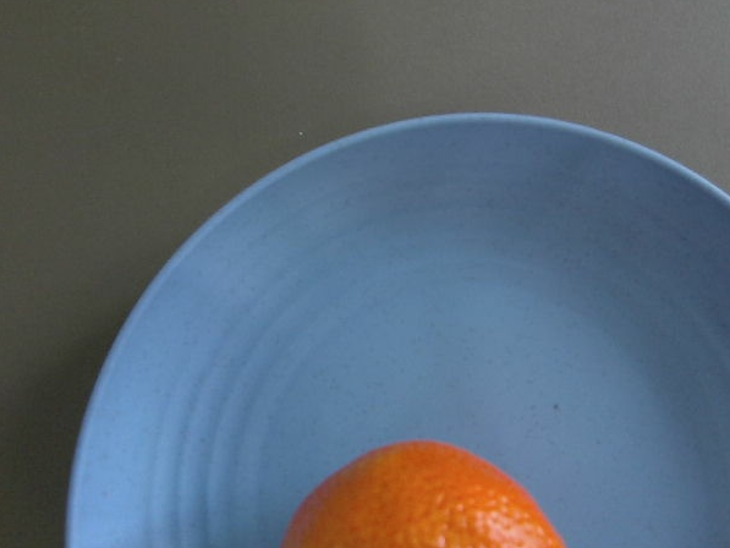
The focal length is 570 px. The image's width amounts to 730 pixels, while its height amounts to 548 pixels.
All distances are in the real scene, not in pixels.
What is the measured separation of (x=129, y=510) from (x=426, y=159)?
13.3cm

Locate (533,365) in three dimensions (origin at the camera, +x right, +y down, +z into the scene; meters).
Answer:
(0.055, 0.030, 0.183)

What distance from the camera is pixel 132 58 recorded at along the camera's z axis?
19.7 centimetres

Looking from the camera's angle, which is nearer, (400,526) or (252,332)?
(400,526)

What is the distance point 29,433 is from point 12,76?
0.399ft

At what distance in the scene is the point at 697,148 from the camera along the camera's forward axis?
0.194 meters

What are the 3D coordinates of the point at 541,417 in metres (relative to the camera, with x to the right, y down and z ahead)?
(0.056, 0.046, 0.181)

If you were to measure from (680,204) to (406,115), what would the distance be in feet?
0.298

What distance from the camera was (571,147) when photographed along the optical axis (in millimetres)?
167

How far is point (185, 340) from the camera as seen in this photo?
0.165 m

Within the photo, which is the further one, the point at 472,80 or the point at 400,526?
the point at 472,80

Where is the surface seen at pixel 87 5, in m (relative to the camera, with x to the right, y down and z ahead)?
(-0.097, -0.094, 0.199)

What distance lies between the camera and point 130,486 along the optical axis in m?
0.161

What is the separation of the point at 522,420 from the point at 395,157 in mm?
92

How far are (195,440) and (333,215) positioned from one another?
0.262ft

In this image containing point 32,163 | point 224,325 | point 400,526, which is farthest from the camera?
point 32,163

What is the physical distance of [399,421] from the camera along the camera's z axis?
181 mm

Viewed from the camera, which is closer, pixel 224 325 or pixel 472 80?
pixel 224 325

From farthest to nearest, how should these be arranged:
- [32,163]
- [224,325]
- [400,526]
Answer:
1. [32,163]
2. [224,325]
3. [400,526]

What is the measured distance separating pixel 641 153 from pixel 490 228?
0.048 meters

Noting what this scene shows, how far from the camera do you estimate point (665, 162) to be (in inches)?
6.44

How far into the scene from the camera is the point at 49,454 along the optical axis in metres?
0.183

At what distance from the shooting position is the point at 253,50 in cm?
19.7
